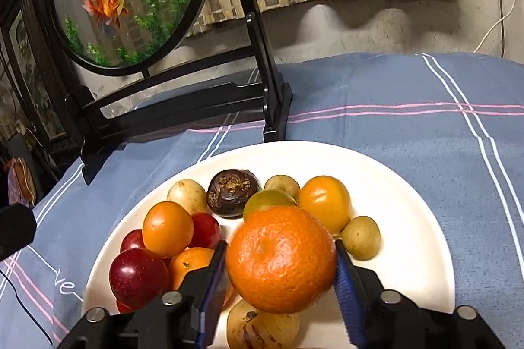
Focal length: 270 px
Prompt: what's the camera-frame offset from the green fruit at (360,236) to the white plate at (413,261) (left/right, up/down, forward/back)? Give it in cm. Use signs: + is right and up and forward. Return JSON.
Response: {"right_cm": 2.8, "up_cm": -1.3, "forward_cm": -1.8}

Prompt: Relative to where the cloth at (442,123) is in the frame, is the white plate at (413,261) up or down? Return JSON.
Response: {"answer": "down"}

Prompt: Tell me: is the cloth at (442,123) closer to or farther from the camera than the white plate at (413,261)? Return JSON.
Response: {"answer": "farther"}

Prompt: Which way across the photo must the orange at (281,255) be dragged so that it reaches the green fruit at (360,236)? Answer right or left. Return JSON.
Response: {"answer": "right"}

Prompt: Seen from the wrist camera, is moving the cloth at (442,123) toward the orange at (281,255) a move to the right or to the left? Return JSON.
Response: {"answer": "left"}

